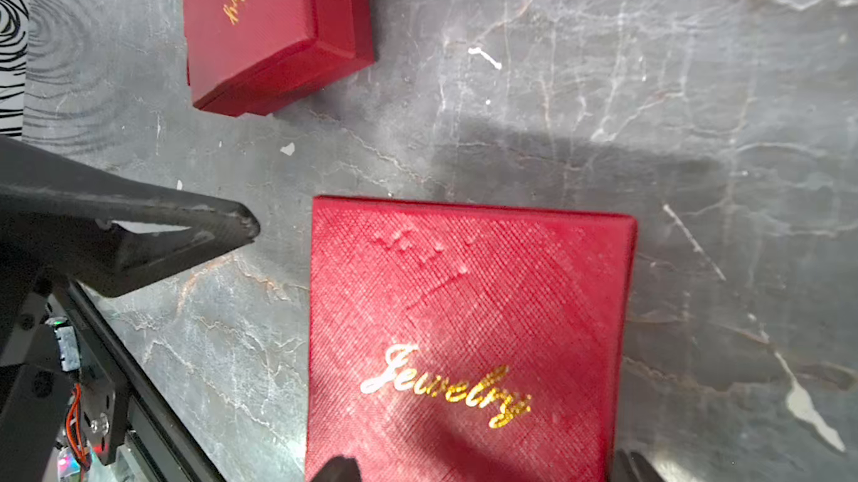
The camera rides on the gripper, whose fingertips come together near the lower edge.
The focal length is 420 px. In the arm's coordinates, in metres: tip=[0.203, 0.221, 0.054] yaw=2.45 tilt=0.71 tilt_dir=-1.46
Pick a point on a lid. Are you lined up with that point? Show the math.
Lid: at (468, 316)
Spot straight below the gripper: (495, 466)
Gap right in the picture ≈ -0.006 m
Gap up in the picture ≈ 0.033 m
Picture right, in the arm's axes = (cos(yaw), sin(yaw)) = (cos(2.45), sin(2.45)) = (-0.770, 0.638)
Picture up, in the arm's axes = (-sin(yaw), cos(yaw)) = (-0.638, -0.770)
Move = gap right × picture right + gap up × picture up = -0.006 × (-0.770, 0.638) + 0.033 × (-0.638, -0.770) = (-0.016, -0.029) m
Target = tip + move = (0.203, 0.221) + (-0.016, -0.029) = (0.187, 0.192) m
Length of the move = √((-0.016)² + (-0.029)²) = 0.033 m
Lined up (within 0.02 m)? 0.033 ≥ 0.02, so no
